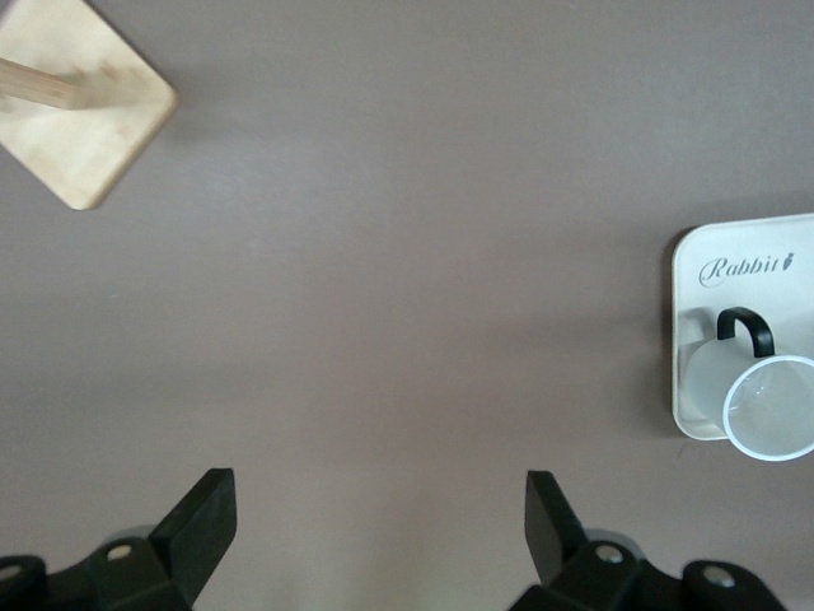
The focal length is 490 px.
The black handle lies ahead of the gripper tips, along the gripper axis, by 0.257 m.
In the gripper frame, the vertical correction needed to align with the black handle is 0.025 m up.
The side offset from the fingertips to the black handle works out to 0.307 m to the right.
